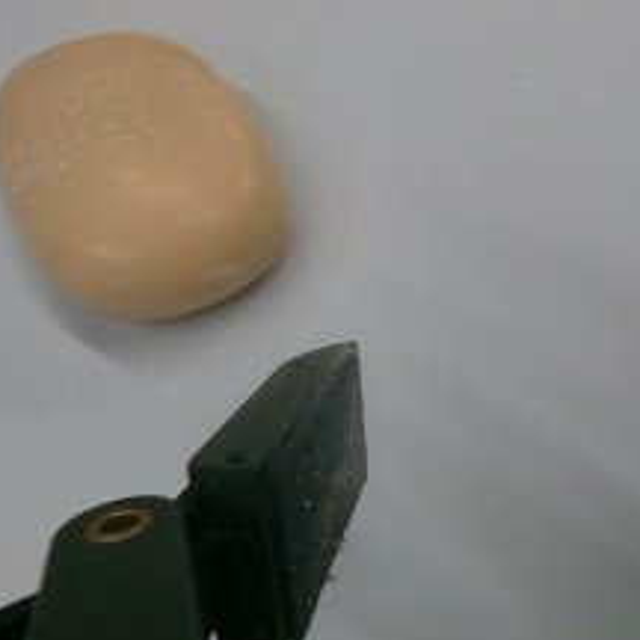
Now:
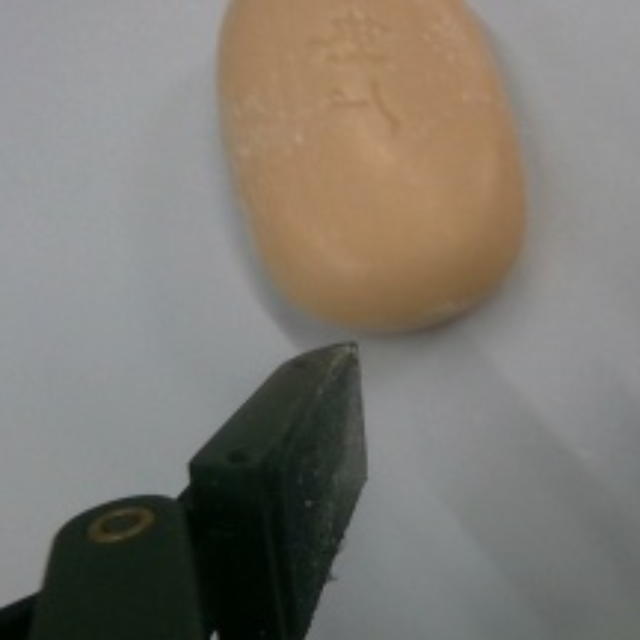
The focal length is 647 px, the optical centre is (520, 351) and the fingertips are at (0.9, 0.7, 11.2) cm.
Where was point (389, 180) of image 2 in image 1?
[147, 179]
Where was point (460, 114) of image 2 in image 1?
[204, 124]
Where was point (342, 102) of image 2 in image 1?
[98, 133]
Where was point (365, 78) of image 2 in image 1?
[117, 114]
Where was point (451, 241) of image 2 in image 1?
[212, 215]
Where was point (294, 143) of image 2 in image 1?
[59, 170]
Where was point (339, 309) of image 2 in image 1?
[123, 289]
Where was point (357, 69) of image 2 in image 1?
[109, 109]
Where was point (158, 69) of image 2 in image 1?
out of view
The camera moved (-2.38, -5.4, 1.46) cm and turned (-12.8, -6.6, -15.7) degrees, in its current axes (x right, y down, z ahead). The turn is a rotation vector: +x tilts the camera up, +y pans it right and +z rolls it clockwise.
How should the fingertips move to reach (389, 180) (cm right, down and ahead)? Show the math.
Match in image 1: (147, 179)
Lens distortion: small
Corrected for the turn = (147, 179) rotated by (12.8, 6.6, 15.7) degrees = (289, -65)
Shift in y = -65 - 180 = -245 px
Pixels from centre = -65 - 351 = -416 px
Depth = (focal length * move down - pixels from centre * move ahead) / shift = (647 * (-5.4) - (-416) * 1.46) / (-245) = (-3493.8 - (-607.36)) / (-245) = -2886.44 / (-245) = 11.8 cm
Right of the camera = (x - centre x) * depth / focal length = (389 - 520) * 11.8 / 647 = -2.4 cm
Down from the camera = (y - centre y) * depth / focal length = (180 - 351) * 11.8 / 647 = -3.1 cm
From the fingertips = (right, down, depth) - fingertips = (-2.4, -3.1, 11.8) - (0.9, 0.7, 11.2) = (-3.3, -3.8, 0.6) cm
Is that point where the fingertips would close? no
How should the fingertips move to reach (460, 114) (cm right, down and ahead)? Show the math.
Match in image 1: (204, 124)
Lens distortion: small
Corrected for the turn = (204, 124) rotated by (12.8, 6.6, 15.7) degrees = (356, -116)
Shift in y = -116 - 114 = -230 px
Pixels from centre = -116 - 351 = -467 px
Depth = (focal length * move down - pixels from centre * move ahead) / shift = (647 * (-5.4) - (-467) * 1.46) / (-230) = (-3493.8 - (-681.82)) / (-230) = -2811.98 / (-230) = 12.2 cm
Right of the camera = (x - centre x) * depth / focal length = (460 - 520) * 12.2 / 647 = -1.1 cm
Down from the camera = (y - centre y) * depth / focal length = (114 - 351) * 12.2 / 647 = -4.5 cm
From the fingertips = (right, down, depth) - fingertips = (-1.1, -4.5, 12.2) - (0.9, 0.7, 11.2) = (-2.0, -5.2, 1.0) cm
Is that point where the fingertips would close? no
